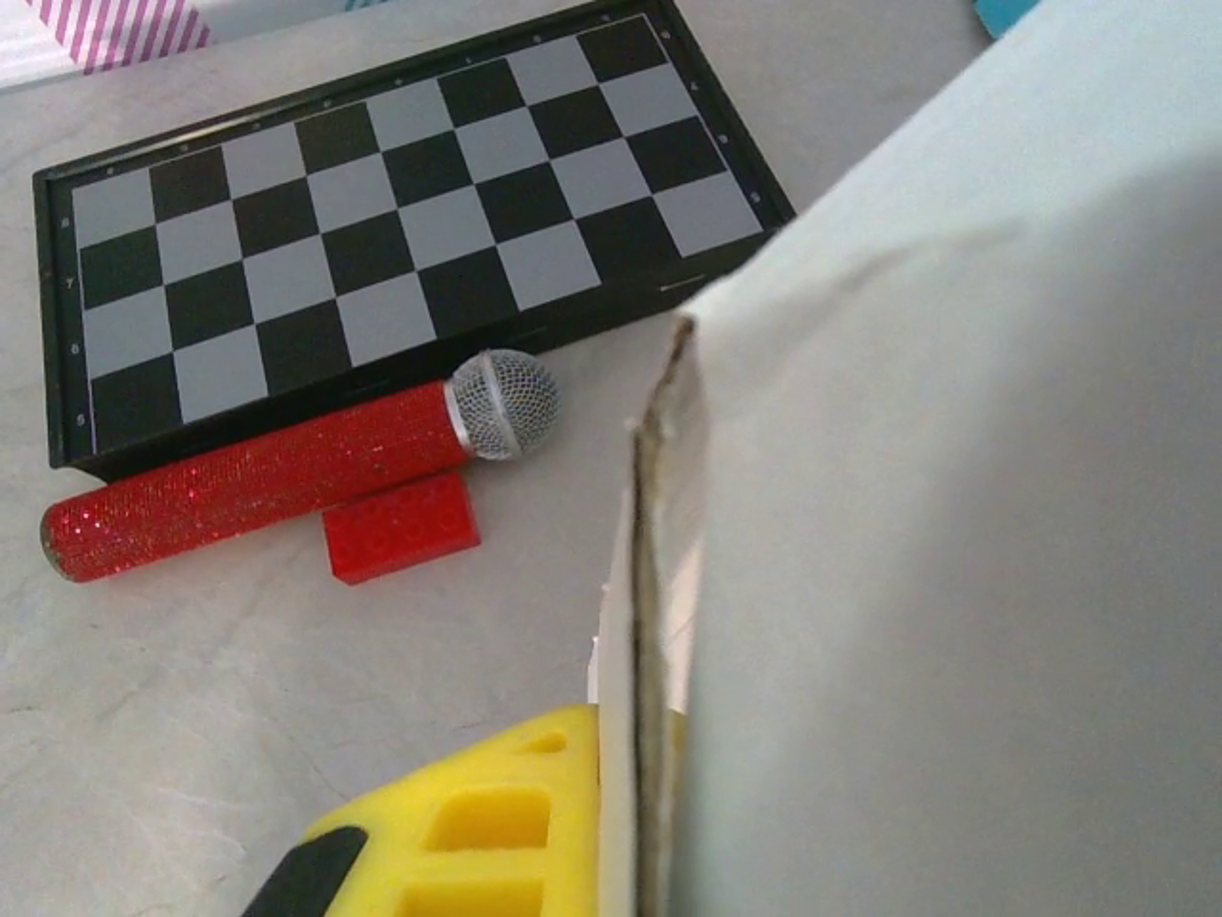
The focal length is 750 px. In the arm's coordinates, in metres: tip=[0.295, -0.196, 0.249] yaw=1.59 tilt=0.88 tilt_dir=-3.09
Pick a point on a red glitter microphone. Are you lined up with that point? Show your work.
Red glitter microphone: at (287, 469)
Going straight down, the gripper lands at: (625, 785)
Gap right in the image ≈ -0.144 m
Gap up in the image ≈ 0.125 m
Image right, in the arm's axes = (cos(yaw), sin(yaw)) = (cos(1.59), sin(1.59)) = (-0.019, 1.000)
Image up, in the arm's axes = (-sin(yaw), cos(yaw)) = (-1.000, -0.019)
Move = gap right * image right + gap up * image up = -0.144 * (-0.019, 1.000) + 0.125 * (-1.000, -0.019) = (-0.122, -0.146) m
New position = tip + move = (0.295, -0.196) + (-0.122, -0.146) = (0.173, -0.342) m
Length of the move = sqrt((-0.122)^2 + (-0.146)^2) = 0.190 m
Lined up (within 0.02 m)? 0.190 >= 0.02, so no
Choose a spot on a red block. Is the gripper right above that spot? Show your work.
Red block: at (401, 530)
Going straight down, the gripper lands at: (625, 785)
Gap right in the image ≈ -0.095 m
Gap up in the image ≈ 0.102 m
Image right, in the arm's axes = (cos(yaw), sin(yaw)) = (cos(1.59), sin(1.59)) = (-0.019, 1.000)
Image up, in the arm's axes = (-sin(yaw), cos(yaw)) = (-1.000, -0.019)
Move = gap right * image right + gap up * image up = -0.095 * (-0.019, 1.000) + 0.102 * (-1.000, -0.019) = (-0.100, -0.097) m
New position = tip + move = (0.295, -0.196) + (-0.100, -0.097) = (0.195, -0.293) m
Length of the move = sqrt((-0.100)^2 + (-0.097)^2) = 0.139 m
Lined up (within 0.02 m)? 0.139 >= 0.02, so no
